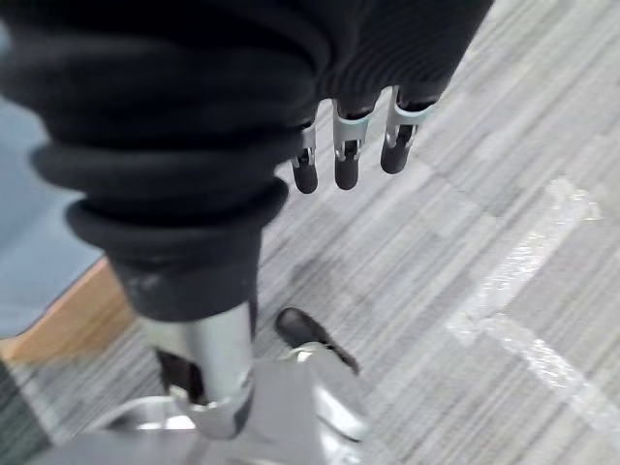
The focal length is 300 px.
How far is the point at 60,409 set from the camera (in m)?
0.532

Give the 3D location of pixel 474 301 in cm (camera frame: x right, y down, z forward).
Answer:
(33.0, 10.0, 56.3)

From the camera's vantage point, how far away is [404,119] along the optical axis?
0.135m

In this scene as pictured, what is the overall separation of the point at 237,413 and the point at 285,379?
0.101 meters

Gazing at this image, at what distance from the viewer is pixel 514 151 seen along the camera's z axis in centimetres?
60.2

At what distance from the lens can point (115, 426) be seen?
0.141 m

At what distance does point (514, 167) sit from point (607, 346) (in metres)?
0.361

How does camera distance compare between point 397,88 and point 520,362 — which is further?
point 520,362

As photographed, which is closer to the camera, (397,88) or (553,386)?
(397,88)

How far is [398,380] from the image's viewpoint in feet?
1.796

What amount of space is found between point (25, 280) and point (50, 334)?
5.87 inches

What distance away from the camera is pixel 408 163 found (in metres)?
0.613

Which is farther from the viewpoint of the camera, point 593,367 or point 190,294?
point 593,367

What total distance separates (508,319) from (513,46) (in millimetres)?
564

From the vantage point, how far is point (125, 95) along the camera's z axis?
43 mm

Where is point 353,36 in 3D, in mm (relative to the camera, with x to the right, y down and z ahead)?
(12, -43, 63)

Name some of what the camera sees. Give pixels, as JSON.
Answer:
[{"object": "carpet floor", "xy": [485, 242]}]

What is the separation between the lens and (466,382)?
1.773 ft
